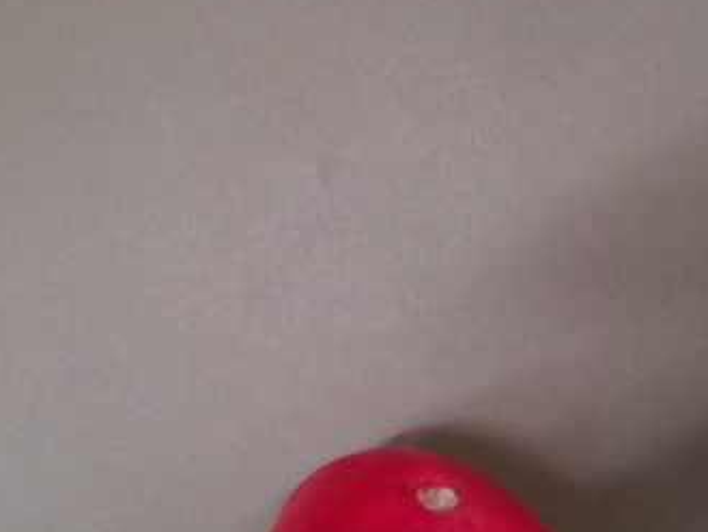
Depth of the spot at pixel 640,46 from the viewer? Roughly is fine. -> Approximately 19cm.
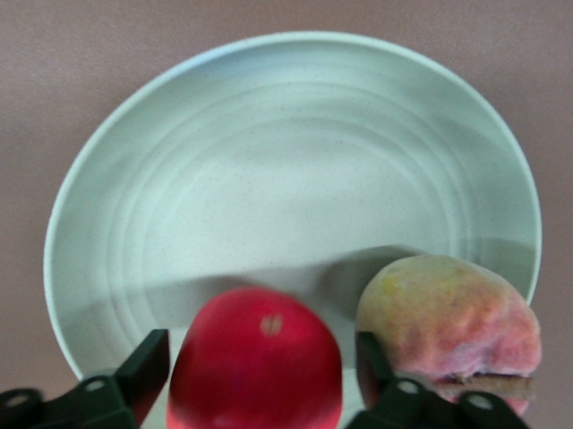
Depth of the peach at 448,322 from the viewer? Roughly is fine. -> Approximately 13cm.
